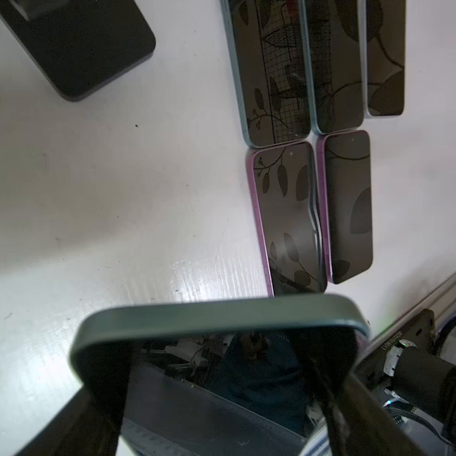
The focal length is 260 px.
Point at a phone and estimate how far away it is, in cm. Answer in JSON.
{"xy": [343, 149], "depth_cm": 25.9}
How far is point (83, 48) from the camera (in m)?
0.152
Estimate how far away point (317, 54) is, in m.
0.233
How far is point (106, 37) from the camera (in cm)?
15.6
